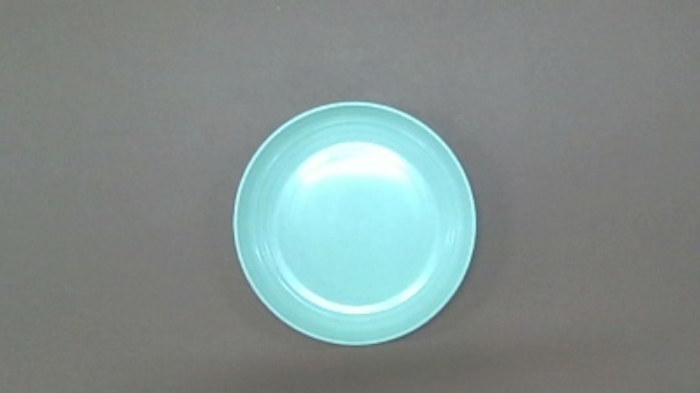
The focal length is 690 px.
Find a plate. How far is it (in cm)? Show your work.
Location: (353, 210)
Edges: (355, 103), (355, 344)
Size in pixels = 344 − 103 = 241 px
True size ≈ 19.7 cm
Depth = focal length × true size / size in pixels = 690 × 19.7 / 241 = 56.4 cm
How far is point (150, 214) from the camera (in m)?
0.58
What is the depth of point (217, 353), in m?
0.59
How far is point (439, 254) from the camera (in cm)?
57.4
